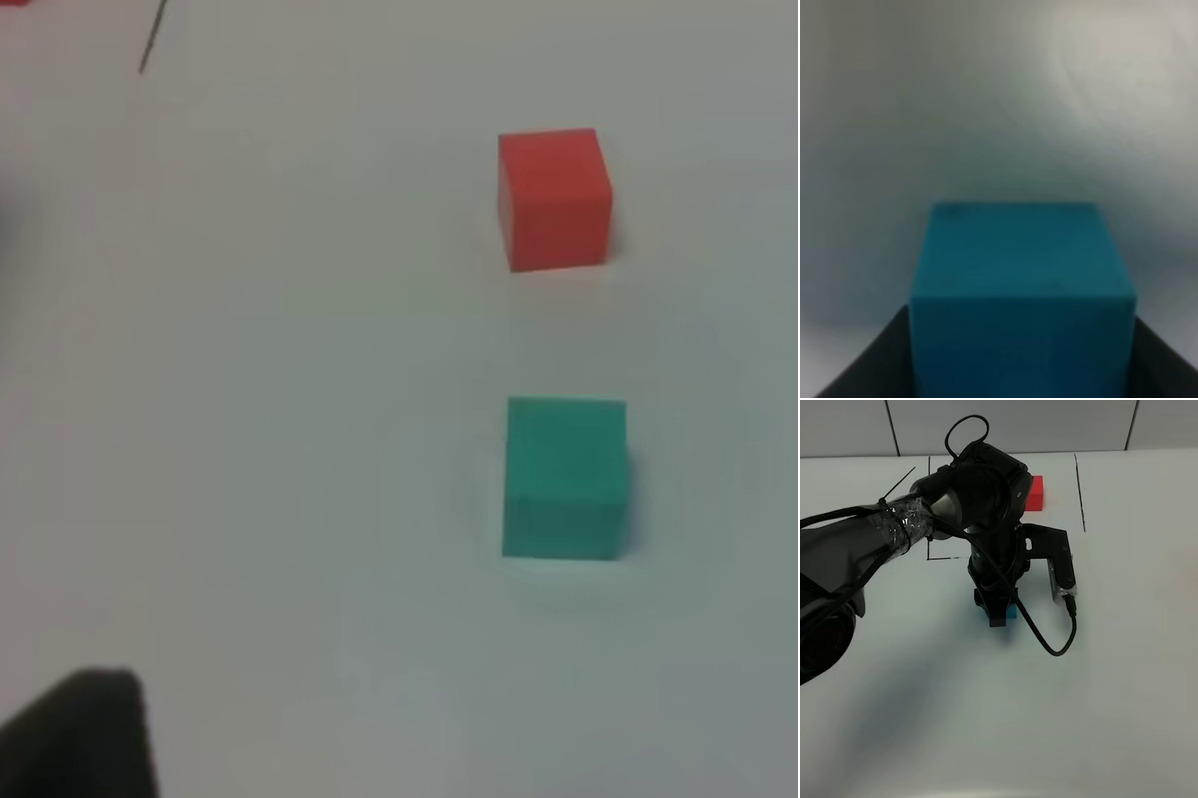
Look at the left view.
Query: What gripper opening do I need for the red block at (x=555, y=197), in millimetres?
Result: 47
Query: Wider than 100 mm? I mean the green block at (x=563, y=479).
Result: no
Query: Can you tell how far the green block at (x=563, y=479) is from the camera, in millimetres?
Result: 324
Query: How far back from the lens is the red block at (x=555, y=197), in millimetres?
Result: 408
